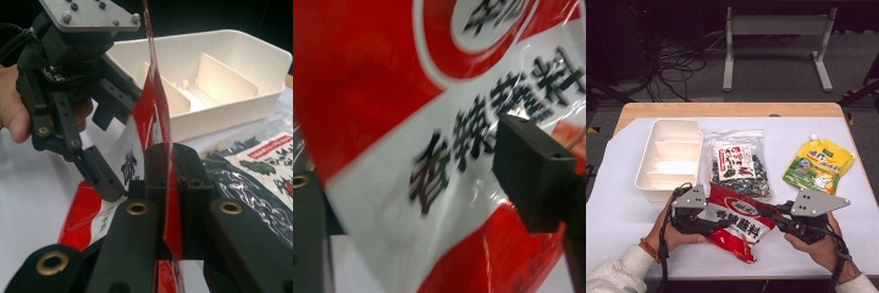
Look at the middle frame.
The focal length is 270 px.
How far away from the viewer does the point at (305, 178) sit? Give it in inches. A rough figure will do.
3 inches
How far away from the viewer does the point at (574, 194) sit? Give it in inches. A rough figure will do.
3 inches
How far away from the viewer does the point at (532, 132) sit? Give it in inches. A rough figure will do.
4 inches
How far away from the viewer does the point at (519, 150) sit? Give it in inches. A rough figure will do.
4 inches
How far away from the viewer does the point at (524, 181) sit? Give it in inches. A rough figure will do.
3 inches
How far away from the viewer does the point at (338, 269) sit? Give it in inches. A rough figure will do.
5 inches
